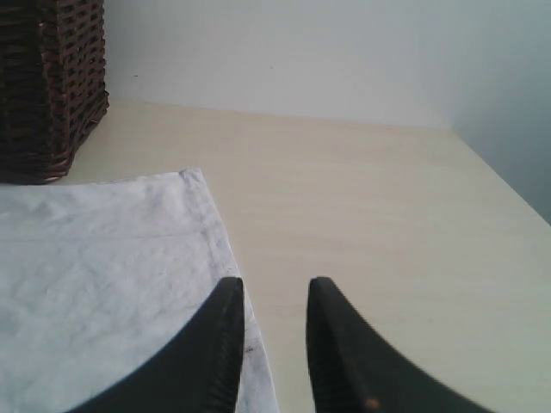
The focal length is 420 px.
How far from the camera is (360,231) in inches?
18.25

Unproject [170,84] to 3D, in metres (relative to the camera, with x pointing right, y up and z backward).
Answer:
(-0.162, 0.165, -0.661)

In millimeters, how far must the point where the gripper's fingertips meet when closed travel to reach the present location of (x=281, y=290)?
257

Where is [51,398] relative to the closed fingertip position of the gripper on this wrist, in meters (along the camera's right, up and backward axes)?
(-0.136, -0.096, -0.143)

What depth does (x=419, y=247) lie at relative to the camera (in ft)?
1.491

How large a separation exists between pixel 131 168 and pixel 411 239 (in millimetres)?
331

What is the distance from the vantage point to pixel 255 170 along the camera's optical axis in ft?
1.779

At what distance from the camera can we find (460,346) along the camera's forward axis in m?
0.348

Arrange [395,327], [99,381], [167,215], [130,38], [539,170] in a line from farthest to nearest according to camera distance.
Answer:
[539,170] → [130,38] → [167,215] → [395,327] → [99,381]

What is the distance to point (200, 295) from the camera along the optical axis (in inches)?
13.77

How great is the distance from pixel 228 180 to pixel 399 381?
452 millimetres

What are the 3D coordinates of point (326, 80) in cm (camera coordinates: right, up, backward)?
(8.3, 17.5, -67.4)

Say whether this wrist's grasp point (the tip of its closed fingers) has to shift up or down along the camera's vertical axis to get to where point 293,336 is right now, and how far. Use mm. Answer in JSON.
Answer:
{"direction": "down", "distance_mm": 82}

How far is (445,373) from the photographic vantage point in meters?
0.324

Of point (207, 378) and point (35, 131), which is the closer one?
point (207, 378)

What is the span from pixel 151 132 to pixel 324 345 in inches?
21.30

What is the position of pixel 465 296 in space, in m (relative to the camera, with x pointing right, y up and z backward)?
(0.178, -0.099, -0.399)

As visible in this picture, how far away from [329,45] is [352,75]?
0.207 feet

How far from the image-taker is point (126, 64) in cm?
63.8

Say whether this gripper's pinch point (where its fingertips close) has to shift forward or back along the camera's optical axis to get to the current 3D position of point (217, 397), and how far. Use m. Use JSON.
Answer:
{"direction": "back", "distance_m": 0.047}

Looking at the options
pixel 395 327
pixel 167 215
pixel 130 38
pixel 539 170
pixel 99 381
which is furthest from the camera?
pixel 539 170

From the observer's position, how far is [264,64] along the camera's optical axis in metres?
0.652

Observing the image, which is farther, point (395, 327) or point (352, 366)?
point (395, 327)

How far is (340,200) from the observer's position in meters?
0.510

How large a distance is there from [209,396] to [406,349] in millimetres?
309

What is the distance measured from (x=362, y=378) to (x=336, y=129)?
2.098 feet

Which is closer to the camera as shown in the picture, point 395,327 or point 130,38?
point 395,327
